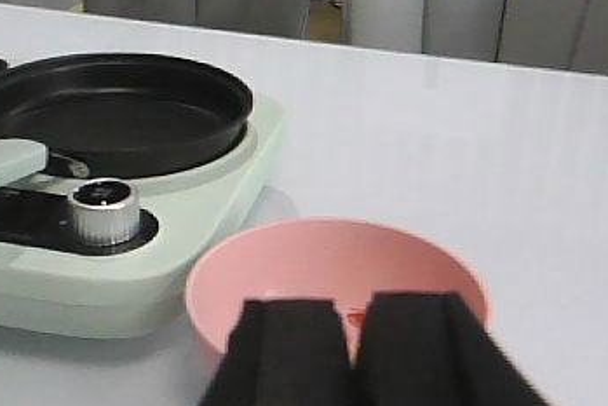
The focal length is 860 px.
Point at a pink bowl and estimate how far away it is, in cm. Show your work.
Location: (340, 260)
Opposite edges: (184, 293), (476, 275)
Span in the image = √((476 − 184)² + (293 − 275)²) = 293 px
Actual span ≈ 13.1 cm
Distance from the camera = focal length × actual span / span in the image = 860 × 13.1 / 293 = 38.5 cm
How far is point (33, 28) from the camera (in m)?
0.886
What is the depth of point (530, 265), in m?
0.518
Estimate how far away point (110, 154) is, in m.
0.444
